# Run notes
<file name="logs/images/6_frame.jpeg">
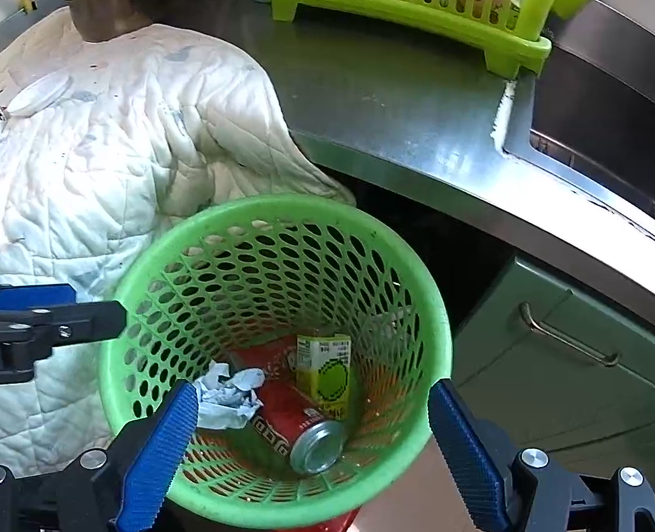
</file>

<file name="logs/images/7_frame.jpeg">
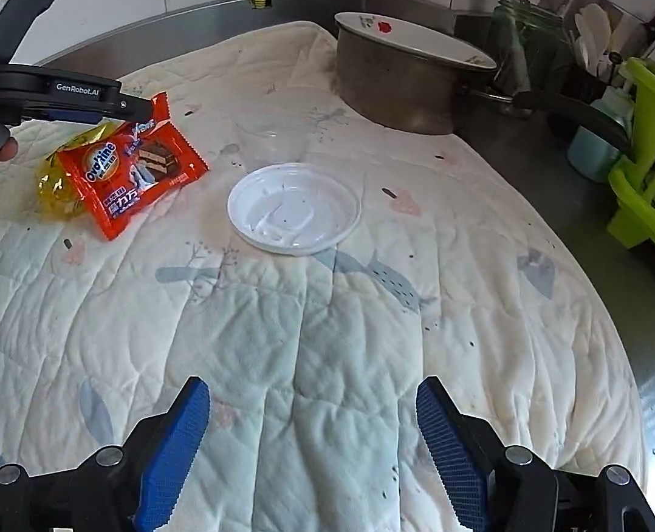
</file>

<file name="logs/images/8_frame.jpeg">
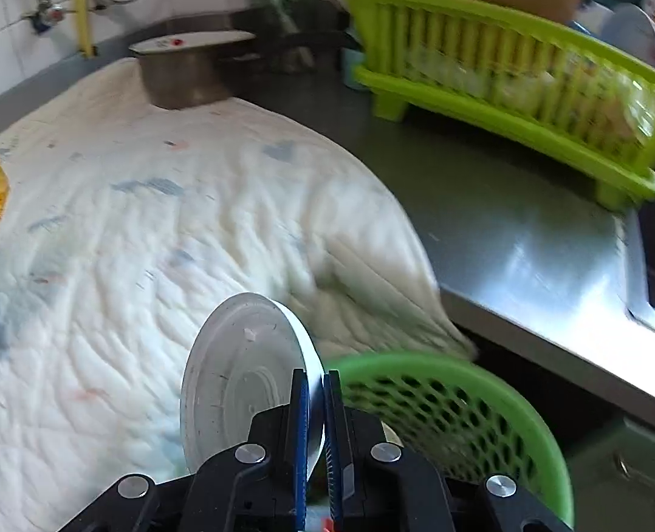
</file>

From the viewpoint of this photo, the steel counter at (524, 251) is 0.29 meters away.
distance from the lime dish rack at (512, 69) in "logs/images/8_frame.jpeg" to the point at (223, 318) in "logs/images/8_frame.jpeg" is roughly 0.37 meters
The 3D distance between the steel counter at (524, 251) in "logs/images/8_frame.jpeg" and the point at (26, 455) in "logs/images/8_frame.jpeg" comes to 0.41 meters.
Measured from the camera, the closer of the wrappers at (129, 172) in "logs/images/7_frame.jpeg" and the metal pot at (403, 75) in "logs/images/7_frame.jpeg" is the wrappers.
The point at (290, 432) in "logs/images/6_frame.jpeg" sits 0.32 meters from the camera.
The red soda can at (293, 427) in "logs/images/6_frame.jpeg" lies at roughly 0.32 meters from the camera.
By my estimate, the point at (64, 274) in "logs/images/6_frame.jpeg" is 0.25 meters from the camera.
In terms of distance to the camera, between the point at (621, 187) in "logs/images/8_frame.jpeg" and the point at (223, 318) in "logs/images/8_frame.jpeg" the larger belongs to the point at (621, 187) in "logs/images/8_frame.jpeg".
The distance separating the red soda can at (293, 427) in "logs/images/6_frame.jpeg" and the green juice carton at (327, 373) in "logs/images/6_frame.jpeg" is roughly 0.09 meters.
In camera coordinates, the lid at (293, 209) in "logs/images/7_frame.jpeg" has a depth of 0.28 meters.
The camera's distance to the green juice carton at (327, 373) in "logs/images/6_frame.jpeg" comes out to 0.40 meters.
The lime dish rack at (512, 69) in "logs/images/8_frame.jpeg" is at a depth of 0.32 meters.
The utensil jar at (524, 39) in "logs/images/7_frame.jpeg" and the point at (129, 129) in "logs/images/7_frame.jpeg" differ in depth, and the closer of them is the point at (129, 129) in "logs/images/7_frame.jpeg".
